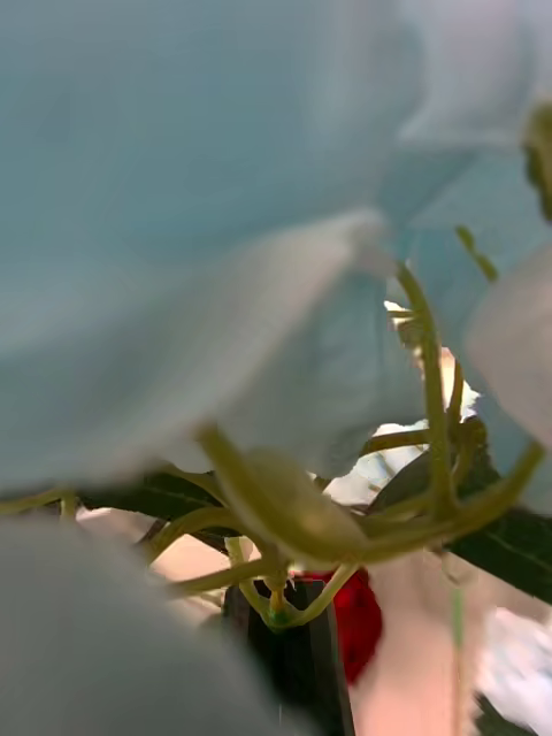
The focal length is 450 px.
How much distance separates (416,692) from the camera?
282mm

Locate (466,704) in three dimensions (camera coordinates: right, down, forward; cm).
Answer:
(11.7, 20.0, 26.6)

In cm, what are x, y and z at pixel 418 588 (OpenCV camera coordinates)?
(10.8, 15.9, 32.6)

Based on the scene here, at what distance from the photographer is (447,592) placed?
0.315 metres

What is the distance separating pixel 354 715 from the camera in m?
0.289

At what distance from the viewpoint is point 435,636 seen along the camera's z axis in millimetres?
299

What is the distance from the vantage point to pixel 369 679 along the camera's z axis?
11.81 inches

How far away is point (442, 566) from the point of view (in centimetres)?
32.9

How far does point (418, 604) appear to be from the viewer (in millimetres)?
319

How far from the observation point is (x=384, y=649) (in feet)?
1.012

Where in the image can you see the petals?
[207,231]
